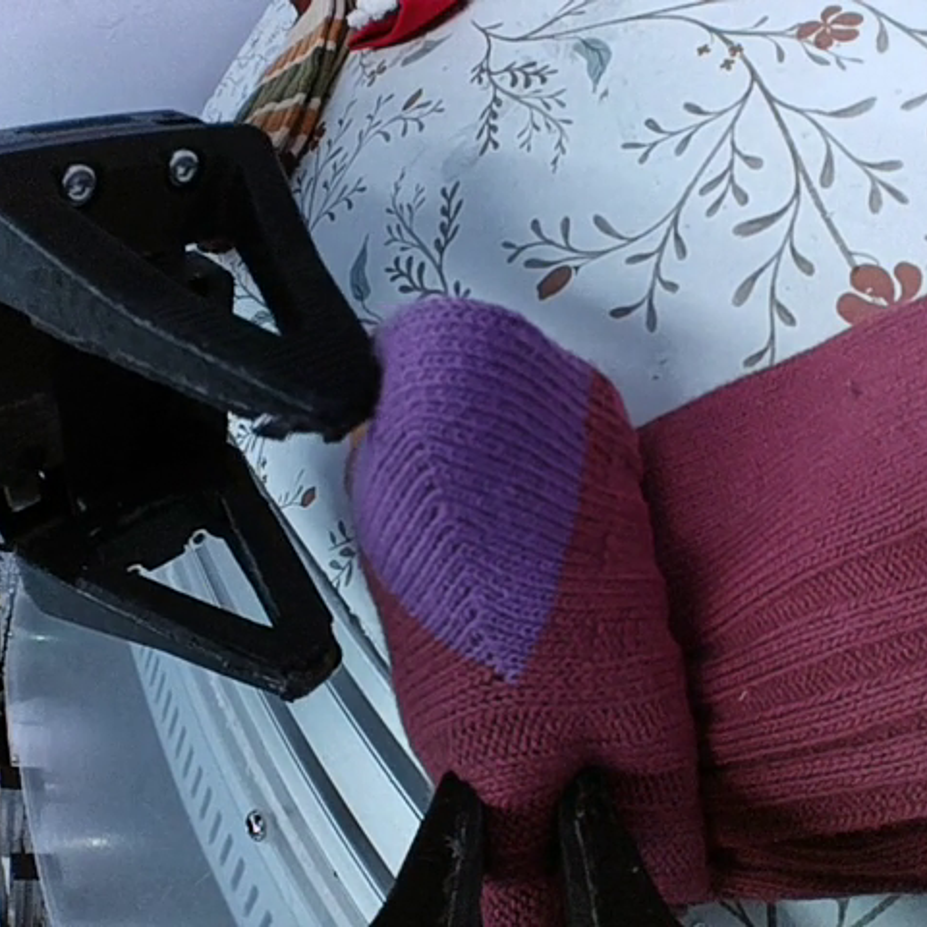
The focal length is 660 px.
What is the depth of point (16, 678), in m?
0.56
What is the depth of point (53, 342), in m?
0.11
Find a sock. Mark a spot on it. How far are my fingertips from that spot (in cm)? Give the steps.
Where the fingertips would meet: at (523, 795), depth ≈ 9.3 cm
Sock: at (518, 588), depth ≈ 8.4 cm
Ahead = object depth - fingertip depth = 8.4 - 9.3 = -0.9 cm
Right of the fingertips ≈ -0.1 cm
Down from the fingertips ≈ -3.6 cm
Total distance = sqrt(ahead^2 + right^2 + down^2) = sqrt((-0.9)^2 + (-0.1)^2 + (-3.6)^2) = 3.7 cm
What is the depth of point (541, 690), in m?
0.08
